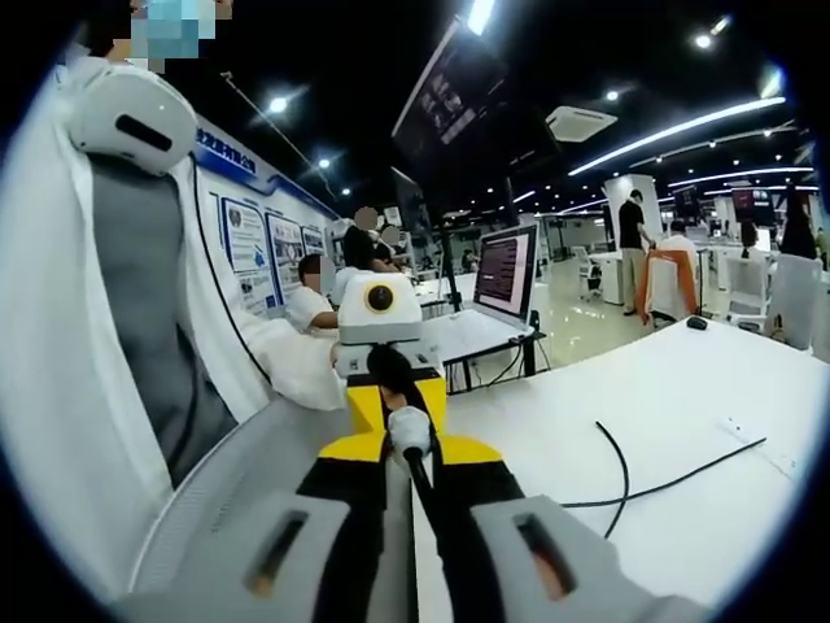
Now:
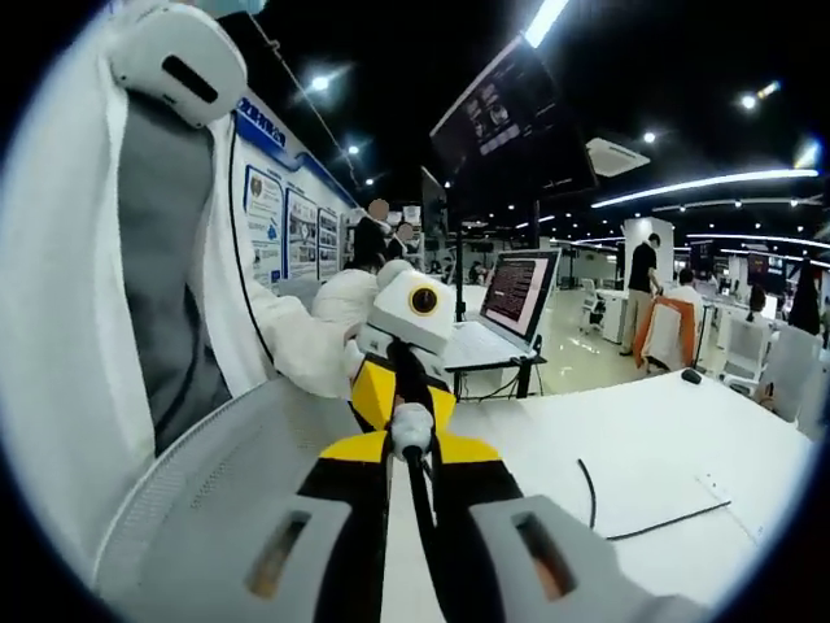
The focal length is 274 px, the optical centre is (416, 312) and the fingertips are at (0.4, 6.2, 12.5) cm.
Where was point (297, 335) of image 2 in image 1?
[290, 355]
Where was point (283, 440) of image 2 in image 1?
[293, 455]
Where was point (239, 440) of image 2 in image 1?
[250, 462]
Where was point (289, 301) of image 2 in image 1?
[277, 324]
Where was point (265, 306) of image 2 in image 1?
[253, 333]
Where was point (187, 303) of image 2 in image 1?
[180, 341]
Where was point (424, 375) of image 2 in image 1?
[410, 370]
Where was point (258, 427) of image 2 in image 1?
[267, 447]
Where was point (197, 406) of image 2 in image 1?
[205, 437]
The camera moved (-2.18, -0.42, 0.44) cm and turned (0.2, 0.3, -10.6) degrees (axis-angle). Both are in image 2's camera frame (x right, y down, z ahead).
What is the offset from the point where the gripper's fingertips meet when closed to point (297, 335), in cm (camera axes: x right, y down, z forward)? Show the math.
In image 1: (290, 355)
Lens distortion: too large to triangulate
Depth by eye ≈ 29.2 cm
Right of the camera ≈ -13.5 cm
Down from the camera ≈ 2.6 cm
From the fingertips = (right, down, depth) - fingertips = (-13.5, 2.6, 29.2) - (0.4, 6.2, 12.5) = (-13.9, -3.6, 16.7) cm
Between the fingers? no
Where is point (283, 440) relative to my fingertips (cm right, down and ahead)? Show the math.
In image 1: (293, 455)
Lens distortion: too large to triangulate
Depth by eye ≈ 24.5 cm
Right of the camera ≈ -14.2 cm
Down from the camera ≈ 13.6 cm
From the fingertips = (right, down, depth) - fingertips = (-14.2, 13.6, 24.5) - (0.4, 6.2, 12.5) = (-14.6, 7.4, 12.0) cm
Between the fingers? no
